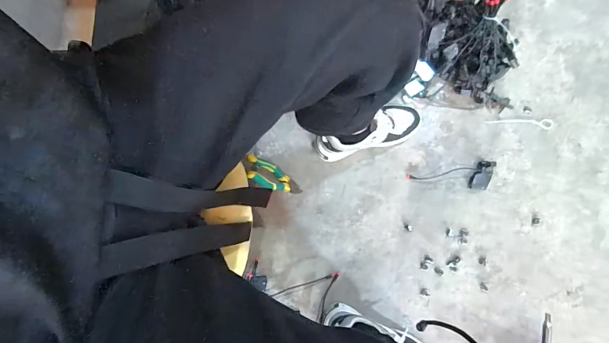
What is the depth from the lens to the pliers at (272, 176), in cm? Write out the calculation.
Edge pixels: (243, 161), (301, 192)
Physical size across the line of sight ~ 14.8 cm
Size in the image = sqrt((301 - 243)**2 + (192 - 161)**2) = 66 px
Focal length ~ 320 px
Distance from the camera = focal length * physical size / size in the image = 320 * 14.8 / 66 = 71.8 cm
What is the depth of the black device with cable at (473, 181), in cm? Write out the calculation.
Edge pixels: (406, 174), (492, 174)
Physical size across the line of sight ~ 21.5 cm
Size in the image = 492 - 406 = 86 px
Distance from the camera = focal length * physical size / size in the image = 320 * 21.5 / 86 = 80.0 cm
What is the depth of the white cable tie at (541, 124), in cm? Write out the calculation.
Edge pixels: (484, 122), (554, 122)
Physical size across the line of sight ~ 18.7 cm
Size in the image = 554 - 484 = 70 px
Distance from the camera = focal length * physical size / size in the image = 320 * 18.7 / 70 = 85.5 cm
